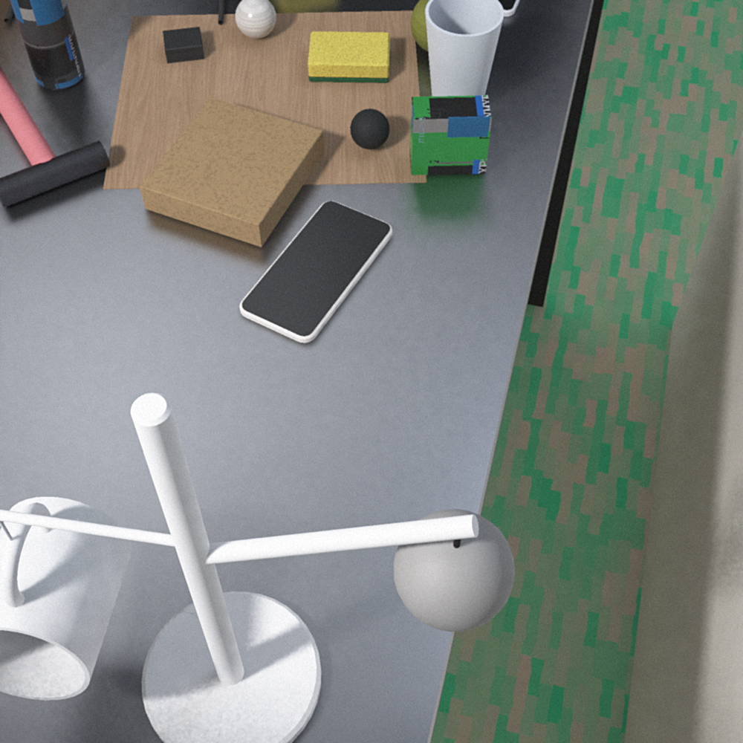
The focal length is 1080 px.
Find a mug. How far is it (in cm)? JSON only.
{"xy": [56, 599], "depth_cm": 63.9}
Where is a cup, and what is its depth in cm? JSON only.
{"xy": [461, 53], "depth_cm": 104.6}
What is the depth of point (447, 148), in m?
1.042
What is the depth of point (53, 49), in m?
1.104
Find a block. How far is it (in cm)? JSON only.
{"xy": [183, 44], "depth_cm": 116.1}
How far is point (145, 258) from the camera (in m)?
1.009
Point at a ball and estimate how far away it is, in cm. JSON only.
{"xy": [369, 128], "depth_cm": 106.1}
